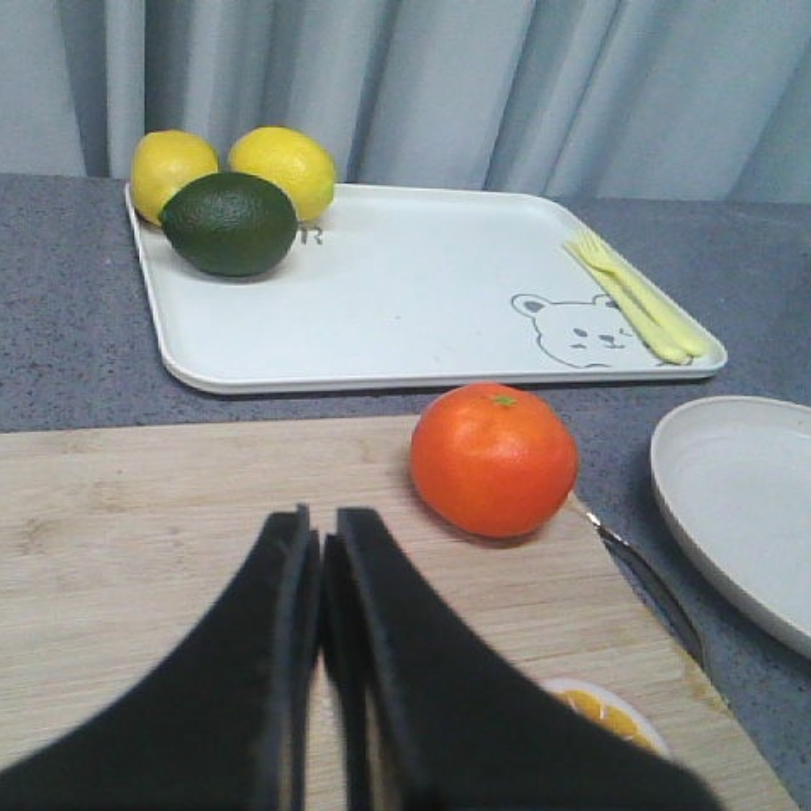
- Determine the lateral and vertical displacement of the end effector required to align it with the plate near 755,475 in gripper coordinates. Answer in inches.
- Right 9.7 inches, down 5.8 inches.
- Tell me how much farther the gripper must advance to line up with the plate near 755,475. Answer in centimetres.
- 32.1 centimetres.
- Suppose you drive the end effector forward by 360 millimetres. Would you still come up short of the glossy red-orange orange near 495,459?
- No.
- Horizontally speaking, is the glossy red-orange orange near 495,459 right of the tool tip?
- Yes.
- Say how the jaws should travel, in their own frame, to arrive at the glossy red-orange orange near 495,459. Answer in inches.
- Right 2.9 inches, down 3.2 inches, forward 8.3 inches.
